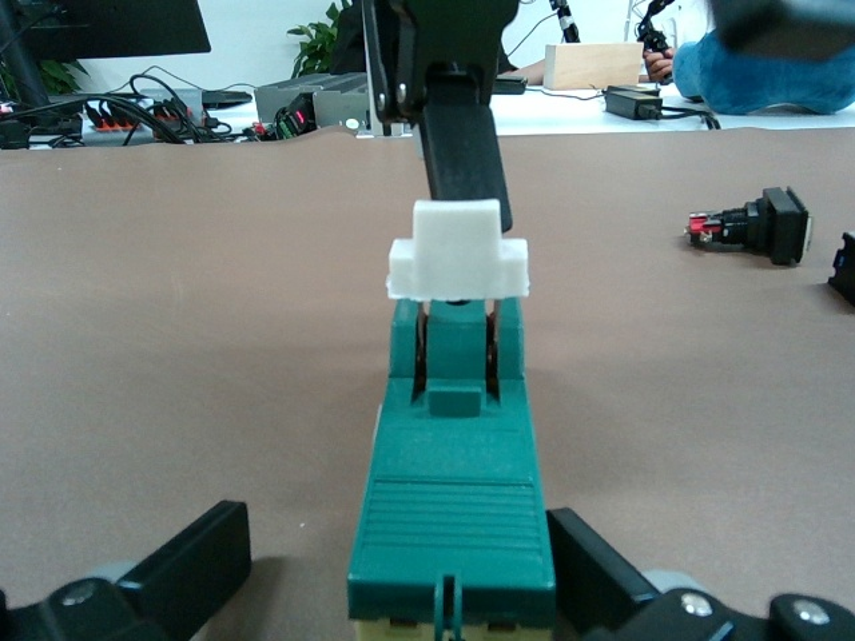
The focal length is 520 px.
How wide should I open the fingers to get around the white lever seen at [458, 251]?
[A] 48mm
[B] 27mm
B

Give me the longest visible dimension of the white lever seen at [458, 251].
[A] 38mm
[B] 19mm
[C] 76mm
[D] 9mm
A

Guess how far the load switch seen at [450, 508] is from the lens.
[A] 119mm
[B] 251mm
A

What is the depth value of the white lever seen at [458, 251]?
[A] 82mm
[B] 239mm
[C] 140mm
C

